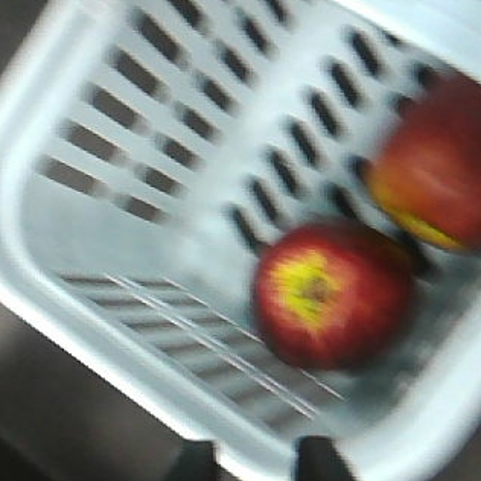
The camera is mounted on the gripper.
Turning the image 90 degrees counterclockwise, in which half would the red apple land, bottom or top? top
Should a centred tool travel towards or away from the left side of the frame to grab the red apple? away from
